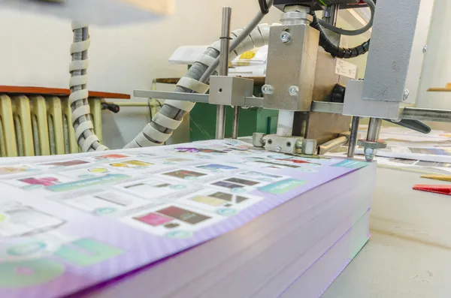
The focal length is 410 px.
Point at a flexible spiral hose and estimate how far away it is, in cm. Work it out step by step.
Location: (81, 91)
Endpoints: (77, 22), (86, 151)
Size in the image = sqrt((86 - 77)^2 + (151 - 22)^2) = 129 px
Actual size: about 17.1 cm
Distance = focal length * actual size / size in the image = 410 * 17.1 / 129 = 54.3 cm
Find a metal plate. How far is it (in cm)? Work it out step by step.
Location: (292, 67)
Endpoints: (286, 109), (297, 25)
Size in the image = sqrt((297 - 286)^2 + (109 - 25)^2) = 85 px
Actual size: about 8.5 cm
Distance = focal length * actual size / size in the image = 410 * 8.5 / 85 = 41.0 cm
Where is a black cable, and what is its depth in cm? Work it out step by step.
Location: (334, 46)
Endpoints: (310, 25), (362, 54)
Size in the image = sqrt((362 - 310)^2 + (54 - 25)^2) = 60 px
Actual size: about 6.7 cm
Distance = focal length * actual size / size in the image = 410 * 6.7 / 60 = 45.8 cm
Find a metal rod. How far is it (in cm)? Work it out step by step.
Location: (223, 68)
Endpoints: (220, 139), (228, 7)
Size in the image = sqrt((228 - 220)^2 + (139 - 7)^2) = 132 px
Actual size: about 16.4 cm
Distance = focal length * actual size / size in the image = 410 * 16.4 / 132 = 50.9 cm
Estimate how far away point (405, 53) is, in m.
0.362
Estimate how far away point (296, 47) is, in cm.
39.8
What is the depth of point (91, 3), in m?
0.234
